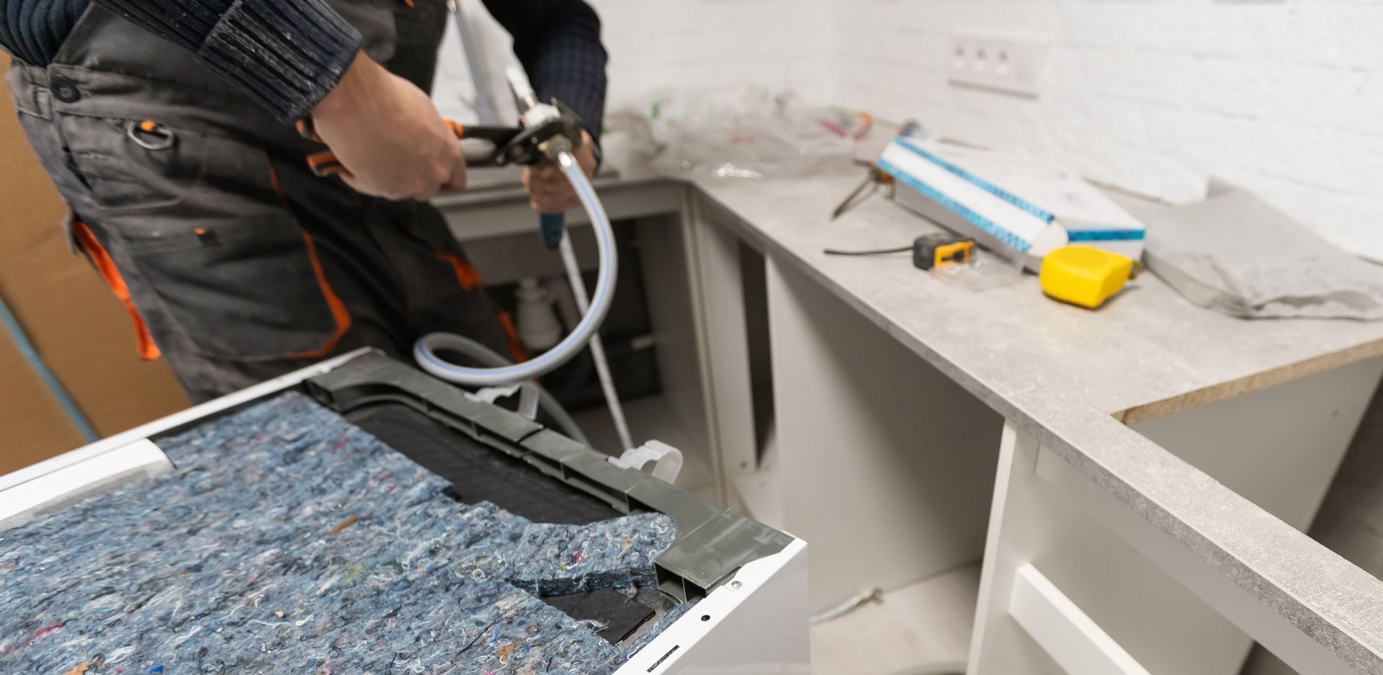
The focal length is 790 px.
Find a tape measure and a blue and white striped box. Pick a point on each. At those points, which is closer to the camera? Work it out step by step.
Tape measure: at (1086, 274), depth ~ 88.4 cm
Blue and white striped box: at (1007, 199), depth ~ 105.1 cm
Comparison: 88.4 < 105.1
Closer: tape measure
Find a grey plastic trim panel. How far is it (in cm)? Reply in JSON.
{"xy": [574, 465], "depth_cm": 70.3}
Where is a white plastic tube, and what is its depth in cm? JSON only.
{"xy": [569, 341], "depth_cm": 91.2}
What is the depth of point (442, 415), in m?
0.823
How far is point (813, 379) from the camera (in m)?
1.356
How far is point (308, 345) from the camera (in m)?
0.974
